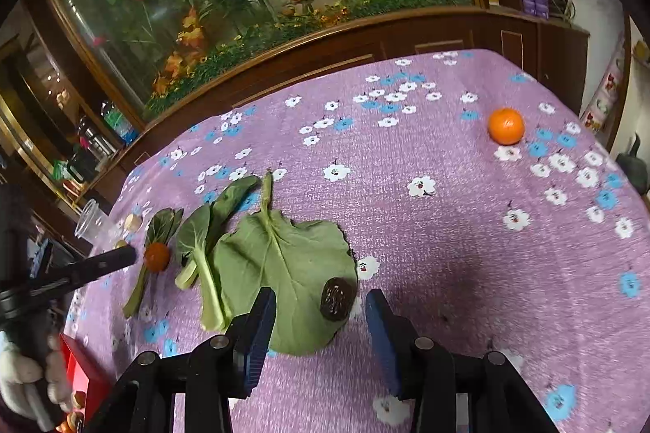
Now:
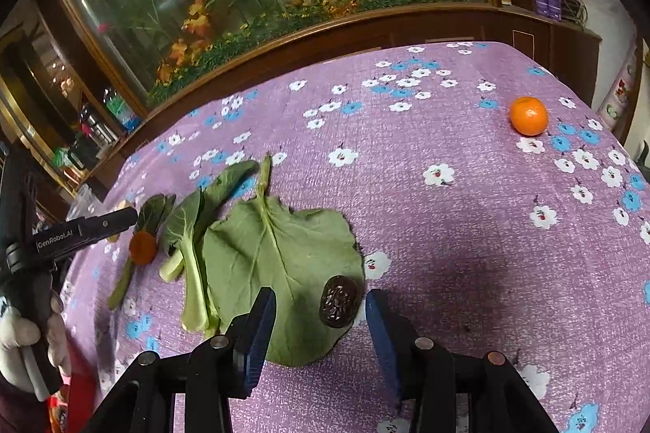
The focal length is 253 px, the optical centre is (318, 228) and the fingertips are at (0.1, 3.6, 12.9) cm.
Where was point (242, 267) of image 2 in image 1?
[253, 274]
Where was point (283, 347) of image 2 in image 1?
[290, 340]
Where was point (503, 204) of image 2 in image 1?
[479, 210]
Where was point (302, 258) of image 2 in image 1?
[304, 264]
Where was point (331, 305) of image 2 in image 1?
[330, 302]
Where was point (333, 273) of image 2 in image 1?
[331, 275]
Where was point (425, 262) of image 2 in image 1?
[409, 263]
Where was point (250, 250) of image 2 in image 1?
[258, 259]
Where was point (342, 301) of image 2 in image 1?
[338, 298]
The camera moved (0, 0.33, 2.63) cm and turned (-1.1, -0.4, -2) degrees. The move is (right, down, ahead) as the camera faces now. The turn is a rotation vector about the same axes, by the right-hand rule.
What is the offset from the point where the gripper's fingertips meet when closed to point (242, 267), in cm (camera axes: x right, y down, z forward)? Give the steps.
In image 1: (253, 274)
Lens distortion: too large to triangulate
Depth ≈ 15.7 cm
Right of the camera ≈ -4.9 cm
Down from the camera ≈ 2.5 cm
Offset = (right, down, depth) - fingertips = (-4.9, 2.5, 15.7) - (0.1, 3.6, 12.9) = (-5.0, -1.1, 2.8) cm
Between the fingers? no
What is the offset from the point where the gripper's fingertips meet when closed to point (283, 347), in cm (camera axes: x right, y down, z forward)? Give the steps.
In image 1: (290, 340)
Lens distortion: small
Without the rotation = (290, 340) rotated by (1.1, 0.4, 2) degrees = (288, 333)
Disparity in y = 333 - 347 = -14 px
Pixels from centre = 333 - 228 = 105 px
Depth = (focal length * move down - pixels from centre * move ahead) / disparity = (253 * 0.33 - 105 * 2.63) / (-14) = (83.49 - 276.15) / (-14) = -192.66 / (-14) = 13.8 cm
Right of the camera ≈ -2.1 cm
Down from the camera ≈ 7.2 cm
Offset = (right, down, depth) - fingertips = (-2.1, 7.2, 13.8) - (0.1, 3.6, 12.9) = (-2.2, 3.6, 0.9) cm
Between the fingers? no
